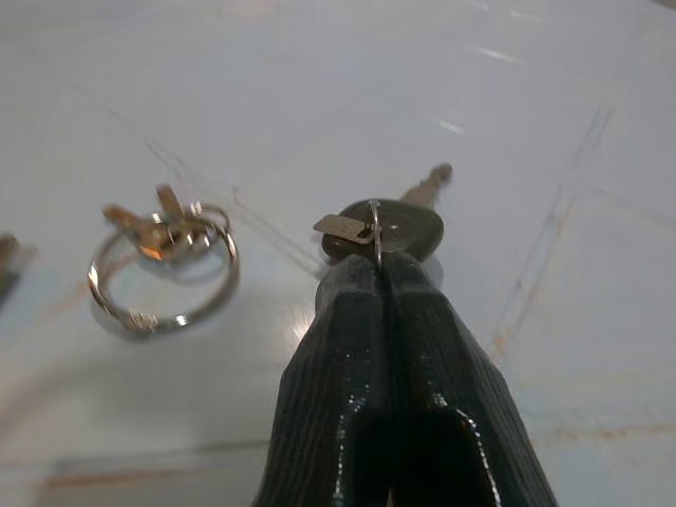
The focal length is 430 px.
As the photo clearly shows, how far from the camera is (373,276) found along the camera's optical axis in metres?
0.089

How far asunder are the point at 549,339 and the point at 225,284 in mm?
96

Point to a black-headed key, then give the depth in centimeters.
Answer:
(395, 224), 12.4 centimeters

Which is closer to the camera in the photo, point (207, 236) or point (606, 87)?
point (207, 236)

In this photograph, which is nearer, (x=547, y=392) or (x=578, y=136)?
(x=547, y=392)

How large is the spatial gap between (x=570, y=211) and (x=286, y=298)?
11.2cm

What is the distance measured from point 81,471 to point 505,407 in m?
0.090

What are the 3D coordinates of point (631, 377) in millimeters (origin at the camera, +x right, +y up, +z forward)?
(78, -35, 115)

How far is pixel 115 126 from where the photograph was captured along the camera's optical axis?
0.191 m

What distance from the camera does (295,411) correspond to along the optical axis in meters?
0.060

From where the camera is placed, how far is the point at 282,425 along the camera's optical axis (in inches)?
2.38

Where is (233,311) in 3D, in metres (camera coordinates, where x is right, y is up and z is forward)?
(-0.030, -0.019, 0.125)

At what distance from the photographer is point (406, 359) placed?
6.4 centimetres

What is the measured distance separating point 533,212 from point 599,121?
3.38 inches

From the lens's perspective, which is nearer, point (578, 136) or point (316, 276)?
point (316, 276)

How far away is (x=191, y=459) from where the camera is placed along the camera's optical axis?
3.82 inches

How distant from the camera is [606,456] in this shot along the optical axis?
0.100 m

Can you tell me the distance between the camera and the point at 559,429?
0.344 feet
